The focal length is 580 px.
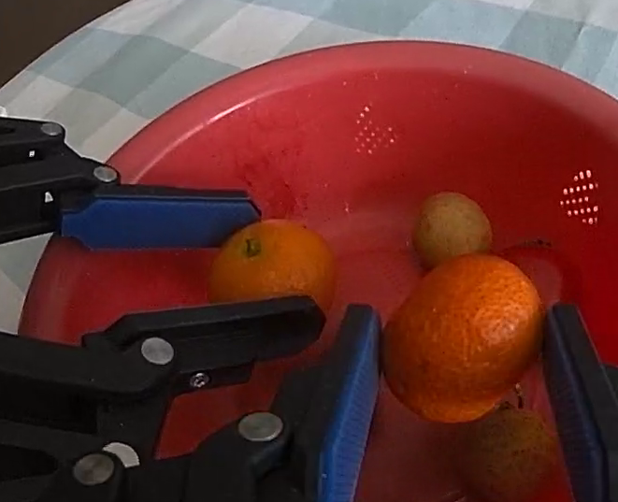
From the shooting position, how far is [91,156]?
27.9 centimetres

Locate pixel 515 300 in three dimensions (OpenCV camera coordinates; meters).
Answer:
(0.041, 0.011, 0.110)

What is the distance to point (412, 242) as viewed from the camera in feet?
0.637

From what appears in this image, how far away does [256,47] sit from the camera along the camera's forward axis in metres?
0.306

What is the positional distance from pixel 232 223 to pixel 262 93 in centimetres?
5.1

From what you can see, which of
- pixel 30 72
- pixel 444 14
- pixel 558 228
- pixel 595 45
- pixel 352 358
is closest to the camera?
pixel 352 358

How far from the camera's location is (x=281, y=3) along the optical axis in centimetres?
33.0

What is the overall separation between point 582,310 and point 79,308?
0.151 metres

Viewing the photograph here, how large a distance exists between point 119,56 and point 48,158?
20.5 centimetres

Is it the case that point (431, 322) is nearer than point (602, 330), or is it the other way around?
point (431, 322)

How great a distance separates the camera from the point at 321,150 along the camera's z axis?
209 millimetres

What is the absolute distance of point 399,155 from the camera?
0.206 meters

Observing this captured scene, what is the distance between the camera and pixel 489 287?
0.365 ft

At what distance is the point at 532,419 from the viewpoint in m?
0.143

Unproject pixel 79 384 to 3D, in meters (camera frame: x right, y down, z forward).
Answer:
(-0.044, 0.026, 0.101)

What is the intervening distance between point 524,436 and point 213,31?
0.283m

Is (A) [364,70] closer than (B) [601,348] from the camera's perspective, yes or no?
No

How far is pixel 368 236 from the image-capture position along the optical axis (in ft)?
0.700

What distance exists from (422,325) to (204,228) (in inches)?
3.24

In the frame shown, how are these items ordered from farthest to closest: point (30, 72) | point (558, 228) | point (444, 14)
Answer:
point (30, 72), point (444, 14), point (558, 228)

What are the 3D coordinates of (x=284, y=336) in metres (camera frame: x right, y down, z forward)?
(-0.007, 0.021, 0.145)

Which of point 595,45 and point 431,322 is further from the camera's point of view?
point 595,45
